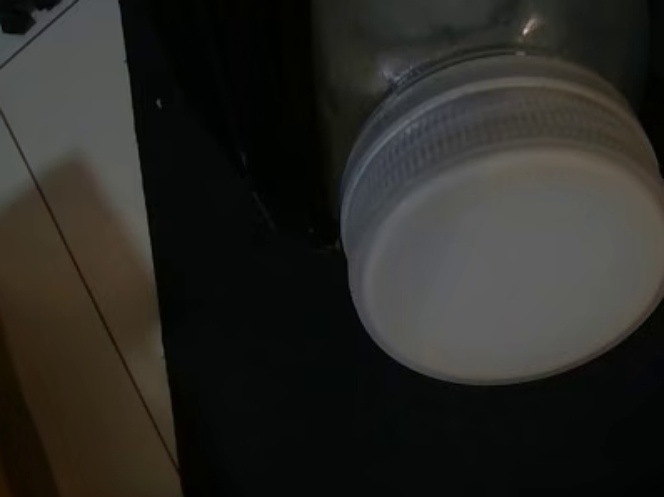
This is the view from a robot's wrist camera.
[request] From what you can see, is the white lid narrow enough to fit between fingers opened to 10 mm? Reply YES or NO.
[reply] NO.
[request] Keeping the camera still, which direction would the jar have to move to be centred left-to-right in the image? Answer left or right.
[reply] Left.
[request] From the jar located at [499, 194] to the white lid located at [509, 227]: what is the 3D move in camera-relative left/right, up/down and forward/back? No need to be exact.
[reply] Right: 1 mm; down: 3 mm; forward: 3 mm.
